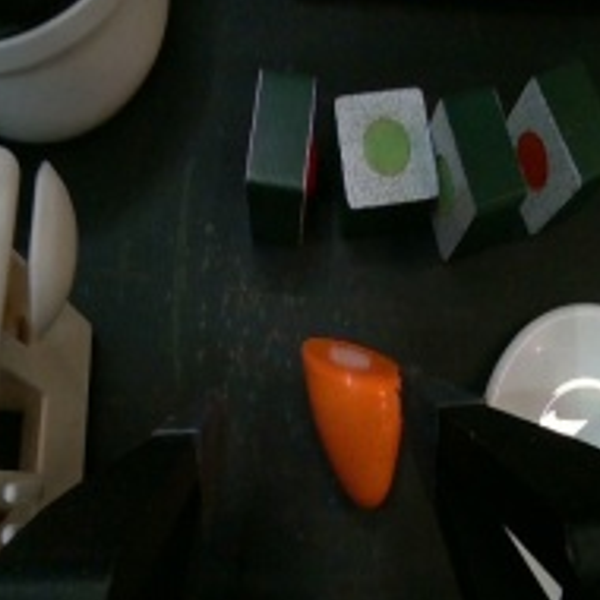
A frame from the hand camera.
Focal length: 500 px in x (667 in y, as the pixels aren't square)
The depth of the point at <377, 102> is 21 cm.
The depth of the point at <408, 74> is 25 cm.
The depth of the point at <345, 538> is 20 cm.
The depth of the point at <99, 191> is 23 cm.
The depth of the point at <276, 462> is 20 cm.
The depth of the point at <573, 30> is 26 cm.
